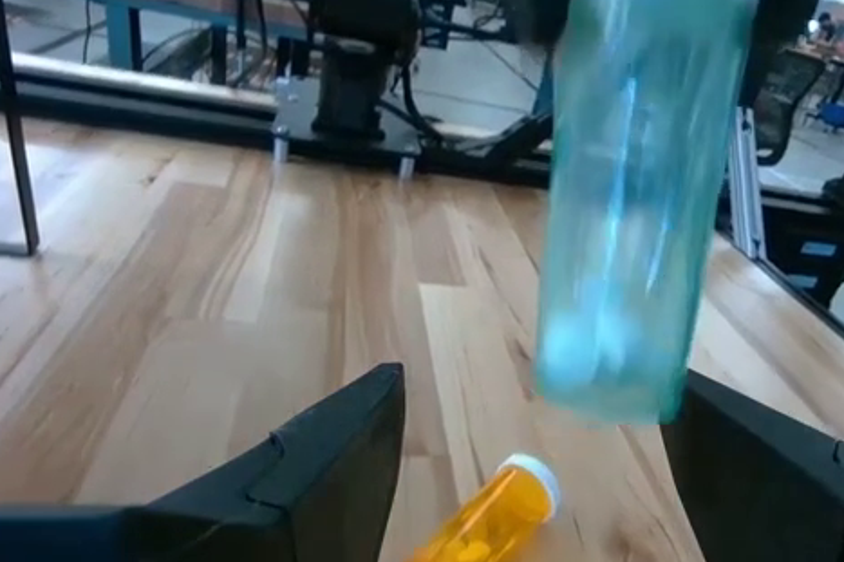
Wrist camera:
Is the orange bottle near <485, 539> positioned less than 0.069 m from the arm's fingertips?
No
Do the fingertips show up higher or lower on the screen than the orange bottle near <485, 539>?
The fingertips are higher in the photo.
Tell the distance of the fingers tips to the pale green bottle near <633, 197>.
Looks like 4.4 cm.
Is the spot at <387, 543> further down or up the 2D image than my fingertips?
The spot at <387, 543> is further down in the 2D image.
